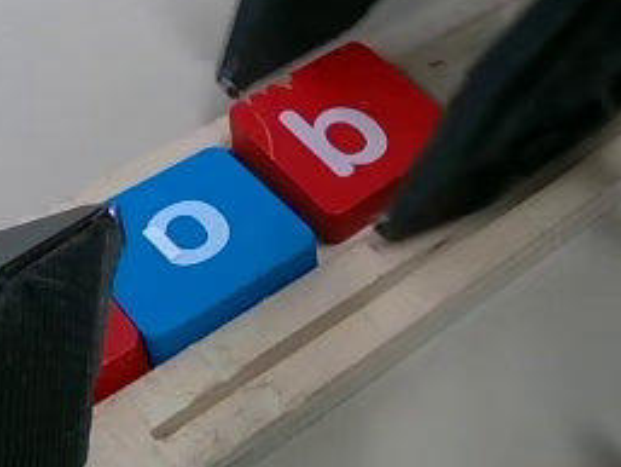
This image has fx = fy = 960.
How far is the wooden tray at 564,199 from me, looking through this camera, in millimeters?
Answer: Approx. 164 mm
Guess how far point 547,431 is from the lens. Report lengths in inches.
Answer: Approx. 5.3 in
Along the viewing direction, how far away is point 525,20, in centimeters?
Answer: Approx. 15.1 cm
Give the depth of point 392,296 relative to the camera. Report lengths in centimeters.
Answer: Approx. 15.1 cm
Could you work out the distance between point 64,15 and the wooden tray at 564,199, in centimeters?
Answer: Approx. 12.3 cm
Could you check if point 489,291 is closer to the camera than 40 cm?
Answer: Yes
